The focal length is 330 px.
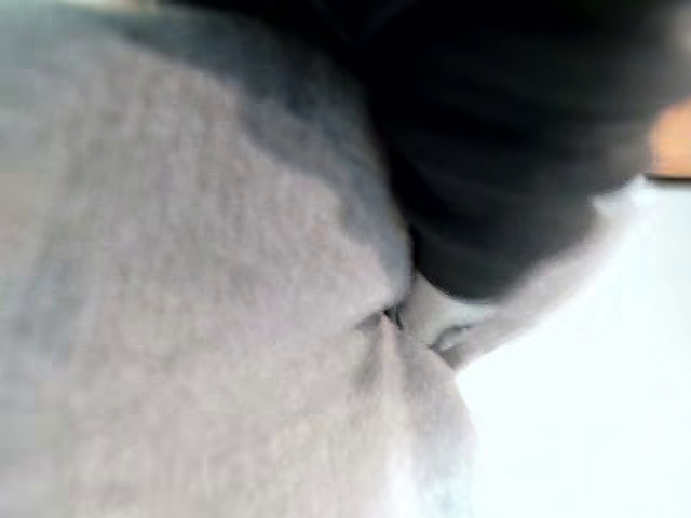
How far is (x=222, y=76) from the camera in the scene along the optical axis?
0.064 metres

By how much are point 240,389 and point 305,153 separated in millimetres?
52

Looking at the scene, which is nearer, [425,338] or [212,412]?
[212,412]

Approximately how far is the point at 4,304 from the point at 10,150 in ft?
0.076

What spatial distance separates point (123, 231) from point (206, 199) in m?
0.015

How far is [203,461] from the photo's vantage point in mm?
60

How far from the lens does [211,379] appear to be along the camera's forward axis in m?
0.064

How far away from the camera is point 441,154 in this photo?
6.6 cm

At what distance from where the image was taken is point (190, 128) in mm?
61

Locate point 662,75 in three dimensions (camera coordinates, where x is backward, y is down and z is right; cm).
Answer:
(-4.9, -2.9, 4.7)

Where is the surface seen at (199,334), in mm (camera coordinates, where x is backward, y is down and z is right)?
(-63, 13, -30)

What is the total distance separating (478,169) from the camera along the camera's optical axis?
0.217 ft

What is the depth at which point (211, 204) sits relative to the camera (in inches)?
2.48

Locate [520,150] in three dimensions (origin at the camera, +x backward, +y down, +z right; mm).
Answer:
(-62, -22, 31)

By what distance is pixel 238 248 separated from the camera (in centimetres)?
6.6

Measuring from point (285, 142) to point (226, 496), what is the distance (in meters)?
0.071

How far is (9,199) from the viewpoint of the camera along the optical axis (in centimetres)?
4.9

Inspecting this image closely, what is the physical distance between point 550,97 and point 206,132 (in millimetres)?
61

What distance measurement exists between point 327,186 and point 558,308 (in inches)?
2.74

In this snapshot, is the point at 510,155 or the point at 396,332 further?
the point at 396,332

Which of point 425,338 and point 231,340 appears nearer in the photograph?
point 231,340
